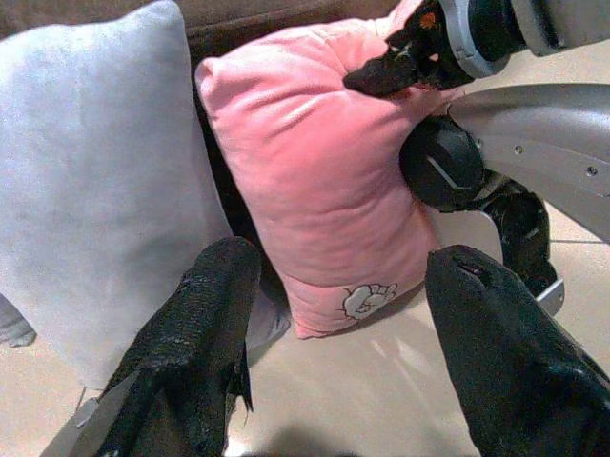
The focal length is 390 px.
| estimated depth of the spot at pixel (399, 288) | 19 in |
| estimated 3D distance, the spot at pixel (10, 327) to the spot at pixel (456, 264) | 26 in |
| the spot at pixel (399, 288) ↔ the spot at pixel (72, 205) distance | 15 in |
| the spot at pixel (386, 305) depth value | 23 in |
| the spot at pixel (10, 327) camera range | 21 in |
